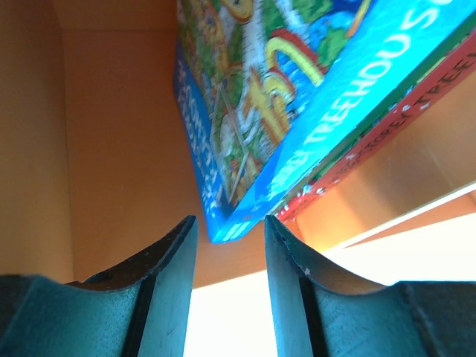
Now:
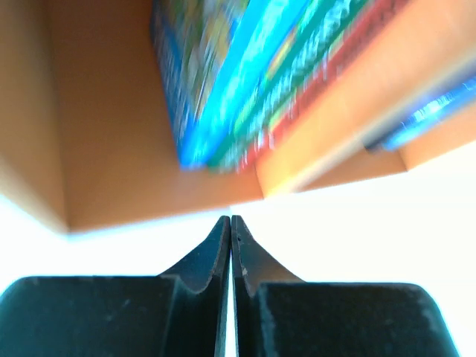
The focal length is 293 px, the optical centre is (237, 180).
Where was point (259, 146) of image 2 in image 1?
[303, 195]
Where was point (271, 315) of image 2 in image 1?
on the gripper
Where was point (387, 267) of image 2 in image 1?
hidden
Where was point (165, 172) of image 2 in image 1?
hidden
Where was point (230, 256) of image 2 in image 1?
on the gripper
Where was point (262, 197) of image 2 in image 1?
hidden
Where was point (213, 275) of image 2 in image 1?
on the gripper
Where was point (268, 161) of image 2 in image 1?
[312, 209]
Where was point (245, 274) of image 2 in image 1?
on the gripper
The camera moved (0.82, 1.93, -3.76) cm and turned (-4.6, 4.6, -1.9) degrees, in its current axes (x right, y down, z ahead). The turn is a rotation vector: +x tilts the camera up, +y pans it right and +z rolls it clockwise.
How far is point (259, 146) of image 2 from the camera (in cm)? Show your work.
Match in image 1: (303, 195)
Lens distortion: small
With the camera's turn undone = (303, 195) rotated by (4.6, -4.6, 1.9) degrees = (278, 173)
Shift in y = 173 - 146 = 27 px
Pixels from centre = 173 - 180 = -7 px
Depth = (focal length * move down - pixels from centre * move ahead) / shift = (293 * 1.93 - (-7) * (-3.76)) / 27 = (565.49 - 26.32) / 27 = 539.17 / 27 = 20.0 cm
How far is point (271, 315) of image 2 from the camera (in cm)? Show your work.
Match in image 1: it moves with the camera, so can't triangulate
Depth ~ 3.1 cm
